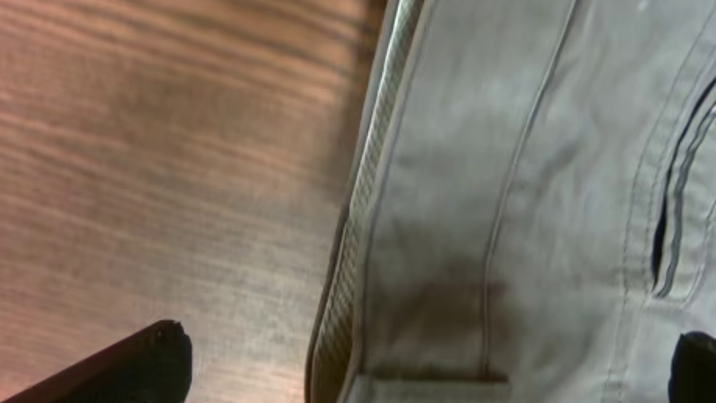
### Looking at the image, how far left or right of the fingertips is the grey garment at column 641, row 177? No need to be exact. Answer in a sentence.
The left-right offset of the grey garment at column 641, row 177 with respect to the end effector is 8 centimeters to the right.

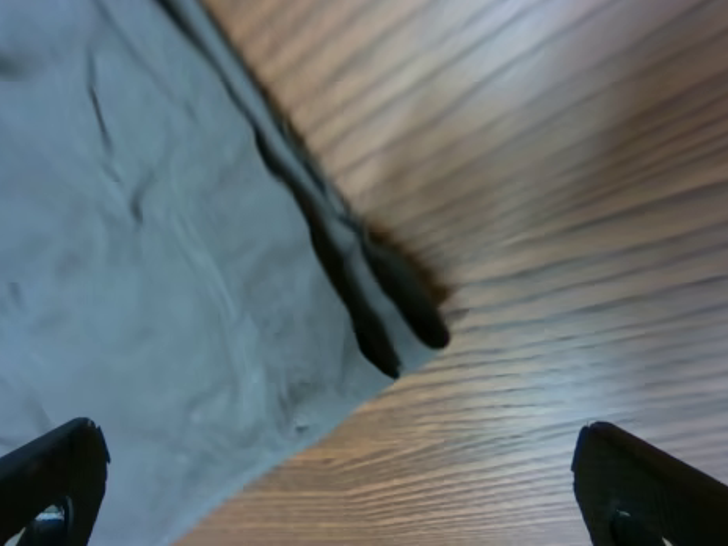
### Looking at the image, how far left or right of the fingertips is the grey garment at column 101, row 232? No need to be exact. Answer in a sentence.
The left-right offset of the grey garment at column 101, row 232 with respect to the end effector is 11 centimeters to the left.

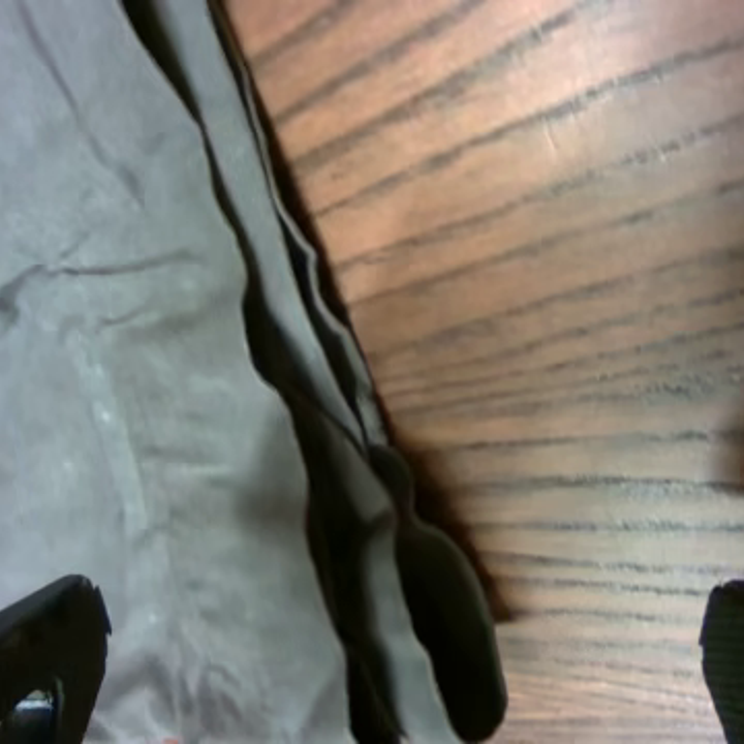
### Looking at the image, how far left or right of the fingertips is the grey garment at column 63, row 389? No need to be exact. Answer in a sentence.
The left-right offset of the grey garment at column 63, row 389 with respect to the end effector is 8 centimeters to the left.

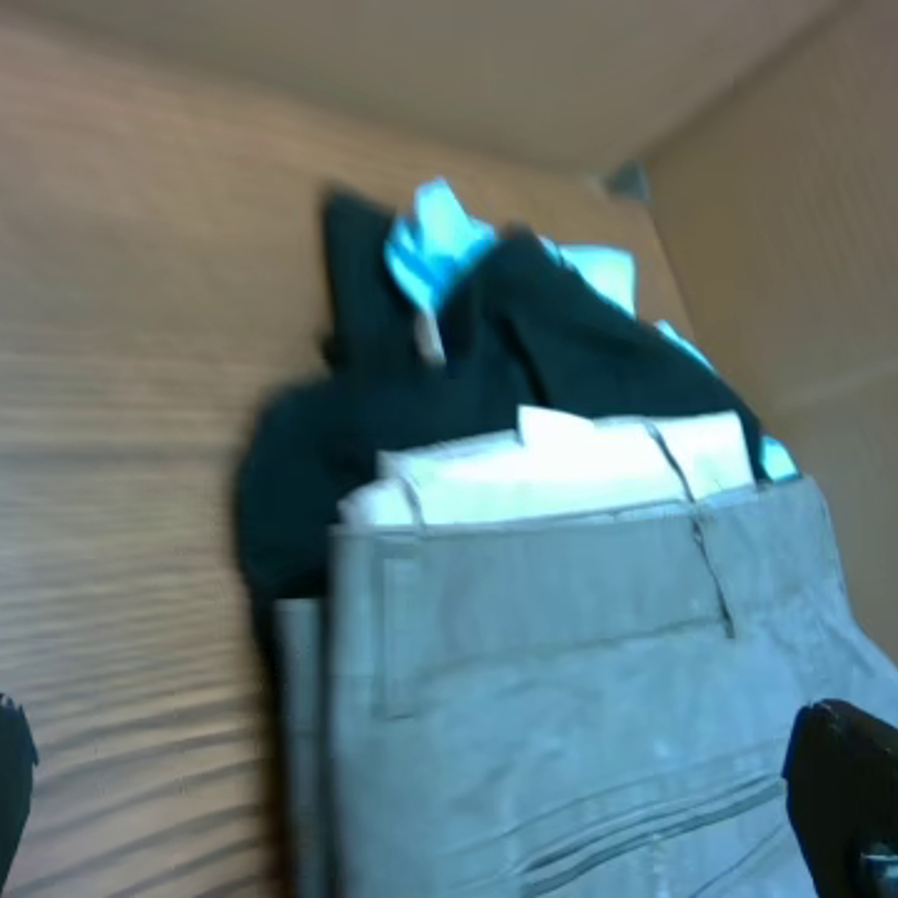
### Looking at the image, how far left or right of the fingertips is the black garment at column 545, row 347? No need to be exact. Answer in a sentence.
The left-right offset of the black garment at column 545, row 347 with respect to the end effector is 6 centimeters to the right.

